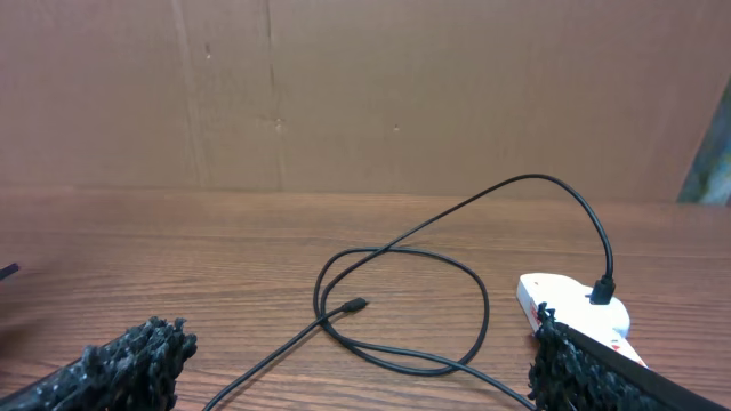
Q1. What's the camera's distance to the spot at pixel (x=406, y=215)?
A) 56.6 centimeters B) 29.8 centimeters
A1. A

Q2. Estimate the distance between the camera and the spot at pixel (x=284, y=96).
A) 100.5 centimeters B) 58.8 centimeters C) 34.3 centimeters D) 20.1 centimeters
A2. B

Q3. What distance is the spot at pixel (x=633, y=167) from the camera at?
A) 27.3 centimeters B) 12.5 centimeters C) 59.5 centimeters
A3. C

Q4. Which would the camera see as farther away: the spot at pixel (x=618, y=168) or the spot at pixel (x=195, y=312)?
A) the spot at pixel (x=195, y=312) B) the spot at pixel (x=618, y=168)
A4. B

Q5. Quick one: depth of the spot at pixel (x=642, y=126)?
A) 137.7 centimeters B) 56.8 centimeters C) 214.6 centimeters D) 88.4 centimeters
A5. B

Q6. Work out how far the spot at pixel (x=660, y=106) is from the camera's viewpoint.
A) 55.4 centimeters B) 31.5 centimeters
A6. A

